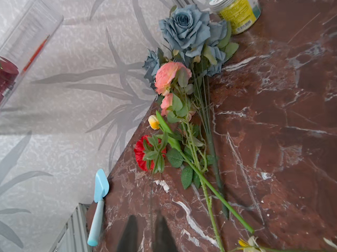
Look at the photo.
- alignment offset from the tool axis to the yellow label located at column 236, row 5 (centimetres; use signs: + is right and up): +18.9, +12.5
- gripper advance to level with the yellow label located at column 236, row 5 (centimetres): 37.7
